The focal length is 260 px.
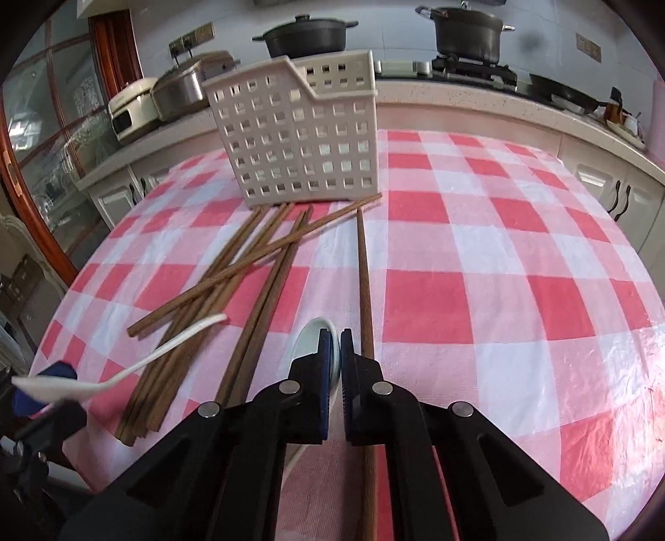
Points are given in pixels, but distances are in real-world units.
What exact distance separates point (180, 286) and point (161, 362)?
0.258ft

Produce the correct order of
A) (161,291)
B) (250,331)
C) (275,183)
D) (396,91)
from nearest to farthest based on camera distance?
(250,331) → (161,291) → (275,183) → (396,91)

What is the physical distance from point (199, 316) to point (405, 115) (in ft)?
1.474

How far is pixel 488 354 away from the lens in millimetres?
126

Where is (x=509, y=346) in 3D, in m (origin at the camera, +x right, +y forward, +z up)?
(0.107, 0.126, -0.043)

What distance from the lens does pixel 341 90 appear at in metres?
0.219

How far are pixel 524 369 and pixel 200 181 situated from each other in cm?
47.8

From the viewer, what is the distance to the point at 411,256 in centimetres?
18.8

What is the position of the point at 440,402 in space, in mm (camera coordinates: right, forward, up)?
(56, 114, -66)

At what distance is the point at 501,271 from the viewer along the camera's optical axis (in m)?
0.166

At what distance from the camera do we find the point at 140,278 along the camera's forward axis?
22.0 centimetres

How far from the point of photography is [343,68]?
8.00 inches

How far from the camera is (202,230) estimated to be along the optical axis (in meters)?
0.258

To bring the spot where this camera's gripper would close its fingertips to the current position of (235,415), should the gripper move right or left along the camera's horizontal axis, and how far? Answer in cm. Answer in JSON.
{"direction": "left", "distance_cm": 3.3}

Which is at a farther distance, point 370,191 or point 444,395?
point 370,191

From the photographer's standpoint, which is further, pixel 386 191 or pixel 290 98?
pixel 386 191

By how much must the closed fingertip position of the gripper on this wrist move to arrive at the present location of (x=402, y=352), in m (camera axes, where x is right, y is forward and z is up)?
(0.038, 0.009, -0.007)

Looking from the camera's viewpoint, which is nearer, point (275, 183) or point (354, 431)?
point (354, 431)

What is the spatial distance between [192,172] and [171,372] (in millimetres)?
423

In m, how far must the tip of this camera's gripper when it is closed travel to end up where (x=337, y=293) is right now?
0.050

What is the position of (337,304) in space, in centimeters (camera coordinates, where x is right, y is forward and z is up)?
(0.2, 16.7, -1.9)

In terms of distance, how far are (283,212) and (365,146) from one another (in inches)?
4.03

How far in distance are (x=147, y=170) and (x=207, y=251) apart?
596 millimetres

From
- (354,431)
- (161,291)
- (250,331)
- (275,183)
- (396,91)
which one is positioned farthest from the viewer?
(396,91)

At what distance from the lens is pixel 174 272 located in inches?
8.47

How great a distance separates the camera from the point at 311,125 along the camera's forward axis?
19.0 centimetres

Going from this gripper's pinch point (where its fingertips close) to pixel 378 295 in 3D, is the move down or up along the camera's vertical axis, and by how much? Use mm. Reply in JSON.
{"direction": "up", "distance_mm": 23}
